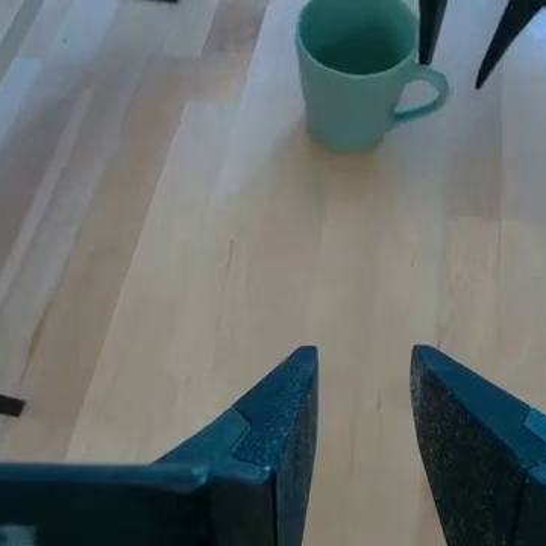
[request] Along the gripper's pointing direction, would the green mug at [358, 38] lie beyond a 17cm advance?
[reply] yes
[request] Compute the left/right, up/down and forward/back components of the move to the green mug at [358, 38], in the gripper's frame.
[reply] right by 2.2cm; up by 10.2cm; forward by 33.1cm
